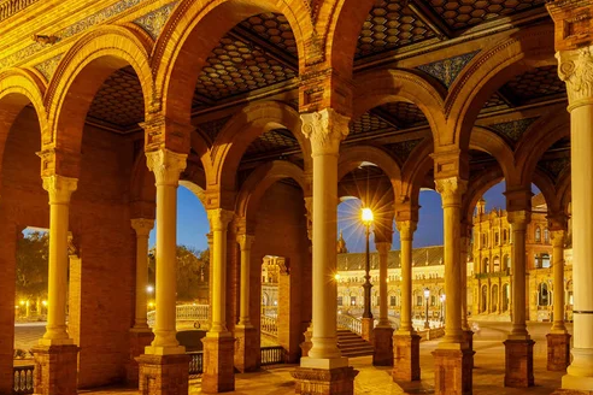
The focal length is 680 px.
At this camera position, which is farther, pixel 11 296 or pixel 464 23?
pixel 11 296

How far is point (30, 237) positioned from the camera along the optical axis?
4204cm

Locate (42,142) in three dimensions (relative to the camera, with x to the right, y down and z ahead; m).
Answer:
(-4.92, -1.06, 13.32)

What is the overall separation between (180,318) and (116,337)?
1643cm

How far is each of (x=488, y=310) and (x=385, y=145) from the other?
46.4 m

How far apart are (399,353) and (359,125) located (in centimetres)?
588

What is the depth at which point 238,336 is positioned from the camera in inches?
802

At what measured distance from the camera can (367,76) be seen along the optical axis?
13515 millimetres

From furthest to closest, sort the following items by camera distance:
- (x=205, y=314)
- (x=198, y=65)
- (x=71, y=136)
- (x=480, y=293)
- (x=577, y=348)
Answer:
(x=480, y=293)
(x=205, y=314)
(x=71, y=136)
(x=198, y=65)
(x=577, y=348)

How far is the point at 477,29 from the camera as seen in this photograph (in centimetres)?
1172

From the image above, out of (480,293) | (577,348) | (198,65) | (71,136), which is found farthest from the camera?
(480,293)

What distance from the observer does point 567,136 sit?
1633 centimetres

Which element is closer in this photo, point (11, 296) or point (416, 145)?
point (11, 296)

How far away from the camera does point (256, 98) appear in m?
15.7

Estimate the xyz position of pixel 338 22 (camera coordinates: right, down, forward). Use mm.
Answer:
(551, -2319, 8999)

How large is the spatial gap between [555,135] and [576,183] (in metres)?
9.25

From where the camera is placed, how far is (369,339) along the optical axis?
24982 millimetres

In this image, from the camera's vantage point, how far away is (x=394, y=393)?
14.9 meters

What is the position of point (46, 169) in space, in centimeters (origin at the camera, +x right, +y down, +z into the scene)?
(-478, -54, 1314)

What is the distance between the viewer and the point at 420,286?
224 ft

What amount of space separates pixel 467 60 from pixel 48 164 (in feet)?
26.5

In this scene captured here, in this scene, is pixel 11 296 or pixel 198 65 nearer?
pixel 198 65

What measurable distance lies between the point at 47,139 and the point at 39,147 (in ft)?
11.6
